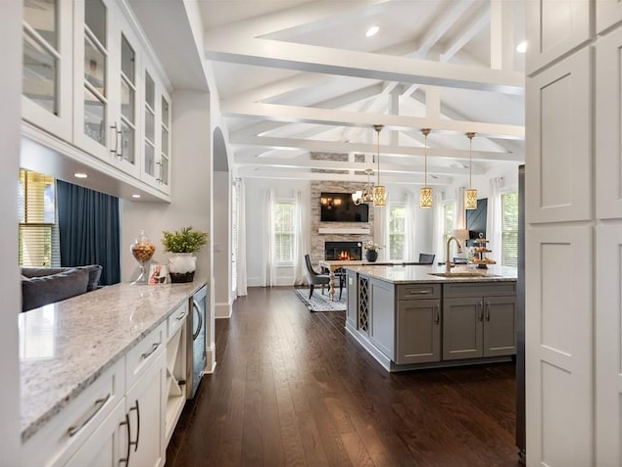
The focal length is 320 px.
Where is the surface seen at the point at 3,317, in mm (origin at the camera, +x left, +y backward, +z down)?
(533, -553, 146)

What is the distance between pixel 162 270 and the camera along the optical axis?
263cm

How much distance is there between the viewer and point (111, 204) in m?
6.04

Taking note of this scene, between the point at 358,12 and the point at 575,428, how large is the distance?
3.19 metres

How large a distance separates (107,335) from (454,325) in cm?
294

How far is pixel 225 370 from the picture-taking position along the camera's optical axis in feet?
10.0

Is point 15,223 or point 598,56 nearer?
point 15,223

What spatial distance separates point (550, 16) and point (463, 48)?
3.79 metres

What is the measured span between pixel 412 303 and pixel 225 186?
345cm

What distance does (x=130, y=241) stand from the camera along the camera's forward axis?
2.83m

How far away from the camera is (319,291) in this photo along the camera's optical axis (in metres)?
7.77

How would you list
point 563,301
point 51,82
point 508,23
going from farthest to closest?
point 508,23
point 563,301
point 51,82

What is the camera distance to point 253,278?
8.50 meters

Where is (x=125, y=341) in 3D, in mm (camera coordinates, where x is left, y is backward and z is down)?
(678, -1167, 394)

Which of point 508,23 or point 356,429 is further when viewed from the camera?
point 508,23

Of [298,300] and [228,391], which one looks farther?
[298,300]

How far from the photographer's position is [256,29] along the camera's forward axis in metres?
2.60

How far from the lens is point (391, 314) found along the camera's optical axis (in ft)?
10.2

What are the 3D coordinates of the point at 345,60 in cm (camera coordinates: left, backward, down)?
(-30, -278, -151)

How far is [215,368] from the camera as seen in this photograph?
3104 mm

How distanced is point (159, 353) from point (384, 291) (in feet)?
7.43

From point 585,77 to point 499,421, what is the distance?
2172 mm

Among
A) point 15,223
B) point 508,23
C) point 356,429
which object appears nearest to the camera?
point 15,223
